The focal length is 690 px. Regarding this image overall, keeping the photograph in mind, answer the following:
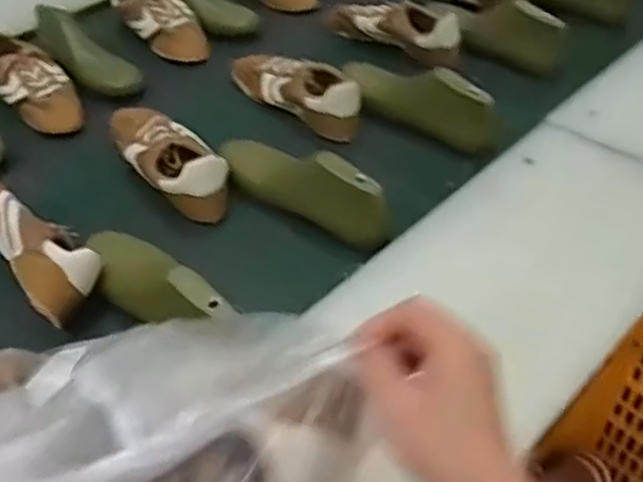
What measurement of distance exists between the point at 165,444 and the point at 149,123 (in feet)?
2.296

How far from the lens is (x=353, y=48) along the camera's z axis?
124.3 cm

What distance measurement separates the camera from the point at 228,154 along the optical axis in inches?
35.84

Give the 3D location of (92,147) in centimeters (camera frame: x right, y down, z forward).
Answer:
(-34.1, -13.9, 100.7)

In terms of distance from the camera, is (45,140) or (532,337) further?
(45,140)

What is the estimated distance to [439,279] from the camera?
0.744 m

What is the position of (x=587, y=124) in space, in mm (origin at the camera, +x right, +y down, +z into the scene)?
(354, -155, 941)

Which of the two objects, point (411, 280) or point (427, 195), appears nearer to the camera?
point (411, 280)

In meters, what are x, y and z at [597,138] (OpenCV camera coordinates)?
(0.361, -0.134, 0.926)

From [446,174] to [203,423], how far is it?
771mm

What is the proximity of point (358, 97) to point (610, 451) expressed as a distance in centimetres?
61.9

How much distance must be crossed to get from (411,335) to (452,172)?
0.712 meters

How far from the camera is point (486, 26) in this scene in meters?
1.140

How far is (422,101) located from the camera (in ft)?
3.362

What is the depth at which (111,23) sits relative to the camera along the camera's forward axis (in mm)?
1243

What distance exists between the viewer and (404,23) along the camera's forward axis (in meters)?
1.150

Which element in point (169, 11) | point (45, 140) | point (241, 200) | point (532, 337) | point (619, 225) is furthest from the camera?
point (169, 11)

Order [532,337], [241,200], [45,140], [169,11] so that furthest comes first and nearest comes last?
1. [169,11]
2. [45,140]
3. [241,200]
4. [532,337]

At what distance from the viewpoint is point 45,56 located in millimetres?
1085

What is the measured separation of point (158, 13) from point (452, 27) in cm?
51.3

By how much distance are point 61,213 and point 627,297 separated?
2.211 feet

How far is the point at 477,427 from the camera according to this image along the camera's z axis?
0.325 meters

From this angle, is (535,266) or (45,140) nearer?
(535,266)
